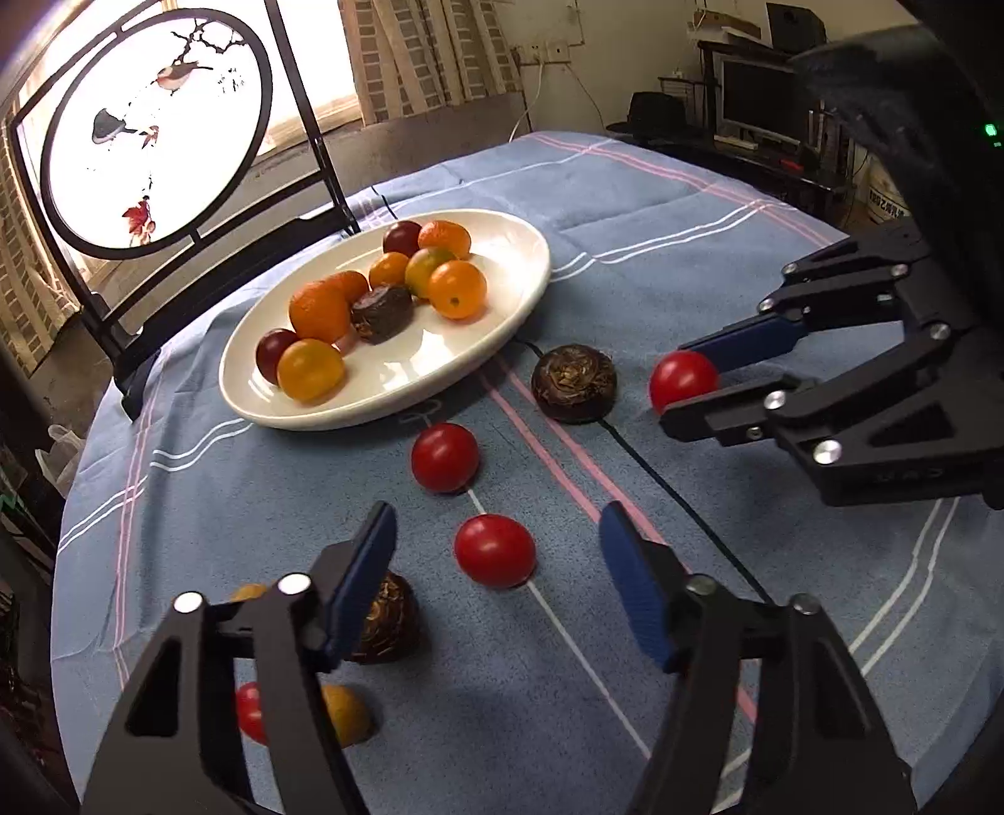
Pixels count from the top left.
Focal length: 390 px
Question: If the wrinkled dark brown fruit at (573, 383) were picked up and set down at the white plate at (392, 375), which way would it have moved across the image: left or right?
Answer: Left

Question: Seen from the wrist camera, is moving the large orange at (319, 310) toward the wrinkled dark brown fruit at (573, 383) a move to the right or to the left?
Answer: Right

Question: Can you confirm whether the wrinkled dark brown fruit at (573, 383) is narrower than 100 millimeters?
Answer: Yes

